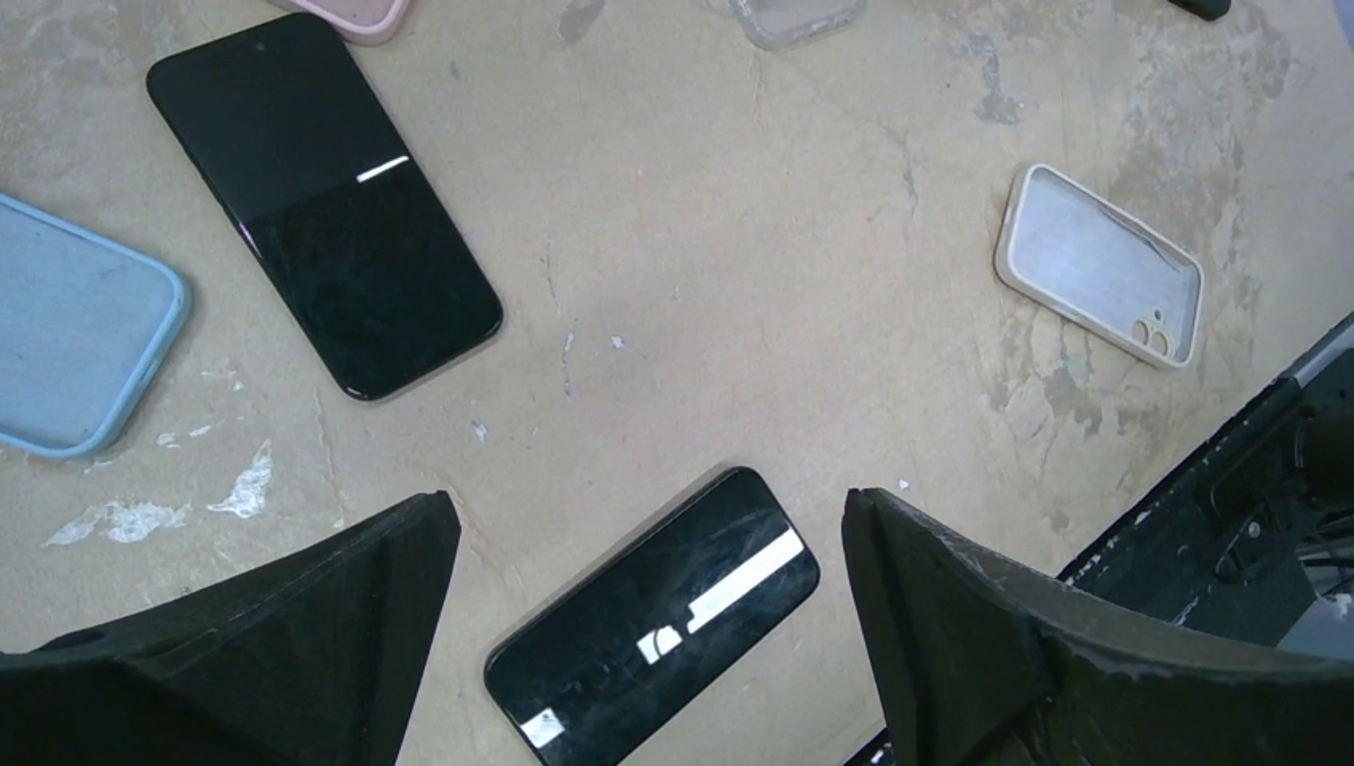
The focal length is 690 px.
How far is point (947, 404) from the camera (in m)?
0.367
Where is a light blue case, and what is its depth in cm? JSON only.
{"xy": [96, 302], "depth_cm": 24.0}
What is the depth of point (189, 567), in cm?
24.8
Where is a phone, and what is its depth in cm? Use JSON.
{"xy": [265, 99], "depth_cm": 26.2}
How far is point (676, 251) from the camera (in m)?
0.322
